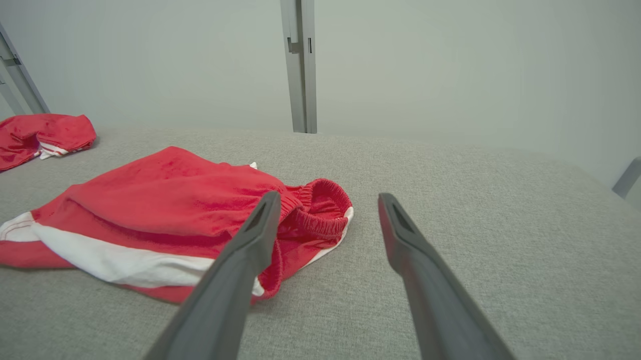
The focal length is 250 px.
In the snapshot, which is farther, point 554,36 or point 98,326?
point 554,36

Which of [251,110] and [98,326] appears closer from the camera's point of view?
[98,326]

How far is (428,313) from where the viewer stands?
2.45 inches

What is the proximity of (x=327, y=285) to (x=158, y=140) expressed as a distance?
0.403m

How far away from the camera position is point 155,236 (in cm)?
20.4

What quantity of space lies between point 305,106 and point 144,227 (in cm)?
61.0

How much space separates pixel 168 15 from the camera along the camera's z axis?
653 millimetres

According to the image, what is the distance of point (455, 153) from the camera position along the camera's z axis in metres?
0.381

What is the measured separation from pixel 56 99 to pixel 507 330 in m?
1.374

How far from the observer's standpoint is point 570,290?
189 millimetres

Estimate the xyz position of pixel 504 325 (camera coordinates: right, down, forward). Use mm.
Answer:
(130, 104, 171)

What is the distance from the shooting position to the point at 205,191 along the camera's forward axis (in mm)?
206

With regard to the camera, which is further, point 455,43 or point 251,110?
point 251,110

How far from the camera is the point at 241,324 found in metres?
0.068

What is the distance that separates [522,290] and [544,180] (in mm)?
209

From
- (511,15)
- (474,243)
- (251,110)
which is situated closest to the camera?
(474,243)

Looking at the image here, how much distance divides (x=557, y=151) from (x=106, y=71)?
1387 millimetres

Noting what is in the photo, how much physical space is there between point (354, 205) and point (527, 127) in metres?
0.663

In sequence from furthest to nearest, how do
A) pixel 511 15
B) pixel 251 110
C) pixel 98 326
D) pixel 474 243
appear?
pixel 251 110 > pixel 511 15 > pixel 474 243 > pixel 98 326

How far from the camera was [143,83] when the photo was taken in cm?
77.7

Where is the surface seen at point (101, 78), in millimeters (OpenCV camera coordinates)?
(-731, -337, 793)

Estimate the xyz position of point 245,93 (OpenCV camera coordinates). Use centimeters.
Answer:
(-22.6, -25.9, 73.8)

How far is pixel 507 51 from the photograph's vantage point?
568 mm
